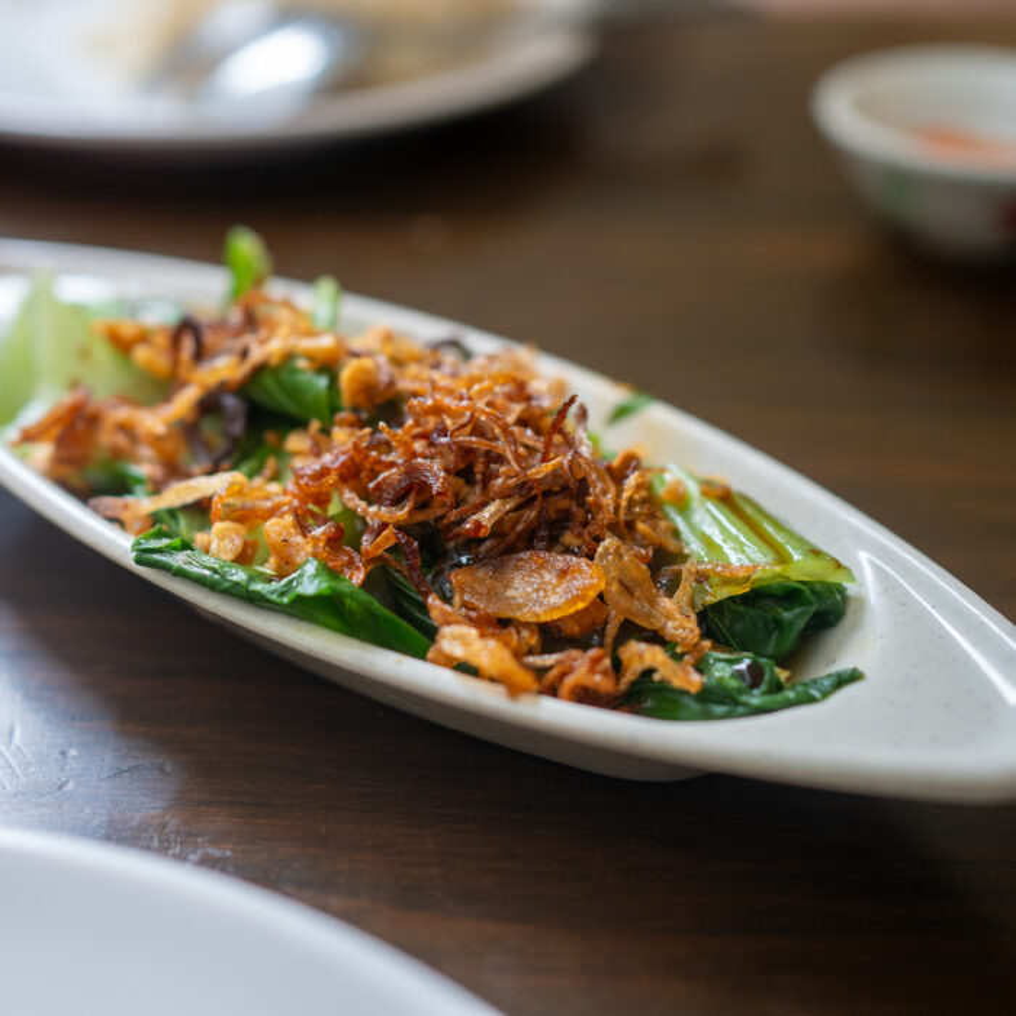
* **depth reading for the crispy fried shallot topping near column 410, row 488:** 0.35 m
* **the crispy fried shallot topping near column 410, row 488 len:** 0.14 m
